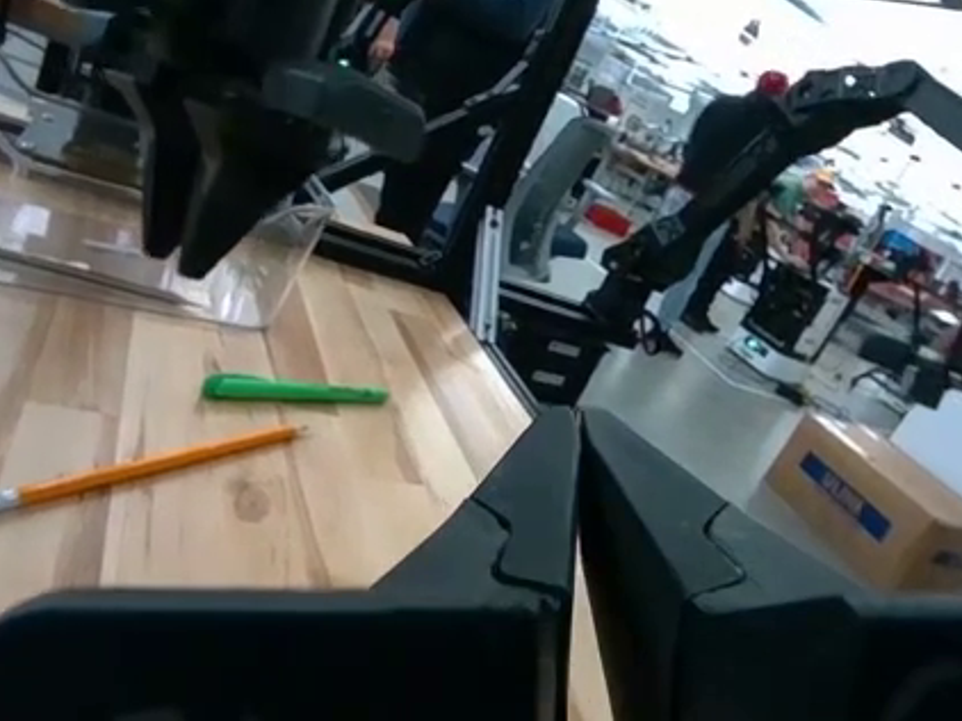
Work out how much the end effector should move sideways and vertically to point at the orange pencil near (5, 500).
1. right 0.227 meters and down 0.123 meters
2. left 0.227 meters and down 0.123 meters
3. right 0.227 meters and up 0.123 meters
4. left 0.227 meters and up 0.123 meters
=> 2. left 0.227 meters and down 0.123 meters
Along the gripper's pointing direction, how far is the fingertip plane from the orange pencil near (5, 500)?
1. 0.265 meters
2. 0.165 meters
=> 2. 0.165 meters
